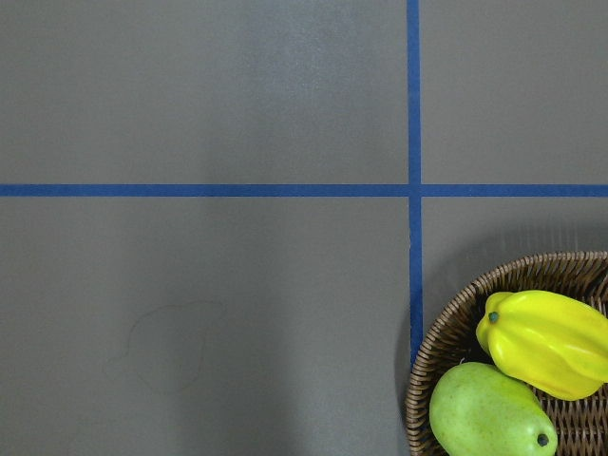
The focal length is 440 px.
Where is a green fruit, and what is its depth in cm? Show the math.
Pixel: (489, 413)
Edges: (429, 409), (541, 409)
Size in the image = 541 - 429 = 112 px
Actual size: about 6.9 cm
Depth = focal length * actual size / size in the image = 440 * 6.9 / 112 = 27.1 cm
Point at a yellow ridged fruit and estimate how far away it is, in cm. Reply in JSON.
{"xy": [547, 342], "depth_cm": 28.3}
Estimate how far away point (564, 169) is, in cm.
35.5
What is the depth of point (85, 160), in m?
0.358
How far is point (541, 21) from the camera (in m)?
0.362
